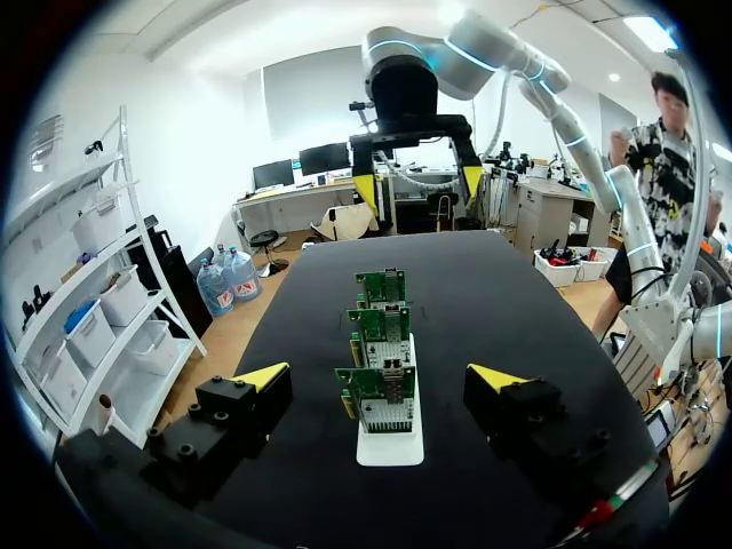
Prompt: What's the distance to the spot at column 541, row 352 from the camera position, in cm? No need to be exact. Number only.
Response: 32

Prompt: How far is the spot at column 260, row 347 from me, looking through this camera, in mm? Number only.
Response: 410

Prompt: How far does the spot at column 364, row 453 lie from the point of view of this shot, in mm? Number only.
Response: 235

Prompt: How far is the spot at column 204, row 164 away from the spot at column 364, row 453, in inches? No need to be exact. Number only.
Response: 111

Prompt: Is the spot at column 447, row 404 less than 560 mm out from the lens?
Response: Yes.

